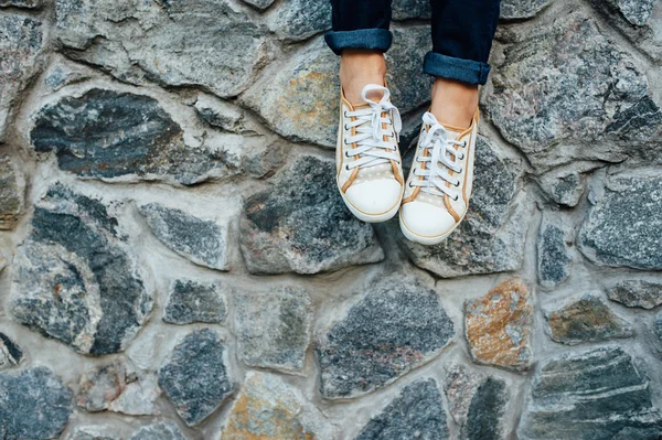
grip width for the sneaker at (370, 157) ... 10 centimeters
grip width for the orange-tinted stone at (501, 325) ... 11 centimeters
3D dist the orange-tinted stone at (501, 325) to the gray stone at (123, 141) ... 72 centimeters
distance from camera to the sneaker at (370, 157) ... 155 centimeters
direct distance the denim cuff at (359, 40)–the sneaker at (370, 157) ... 18 centimeters
